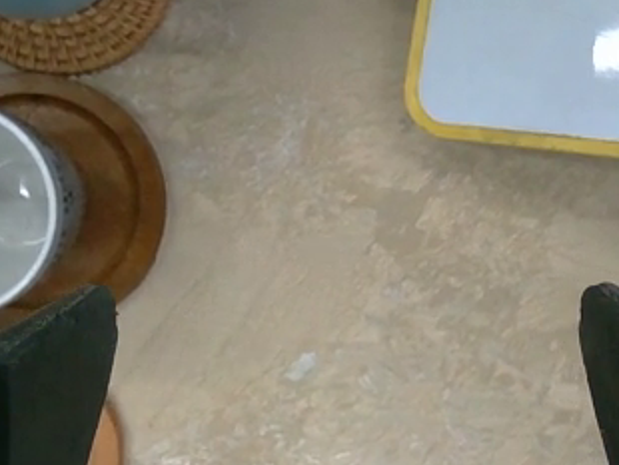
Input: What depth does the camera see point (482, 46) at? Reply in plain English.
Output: 30.9 centimeters or so.
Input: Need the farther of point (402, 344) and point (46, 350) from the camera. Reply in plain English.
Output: Point (402, 344) is farther.
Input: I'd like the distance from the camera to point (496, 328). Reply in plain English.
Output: The depth is 35.6 centimeters.
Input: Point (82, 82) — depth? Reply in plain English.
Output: It's 34.1 centimeters away.
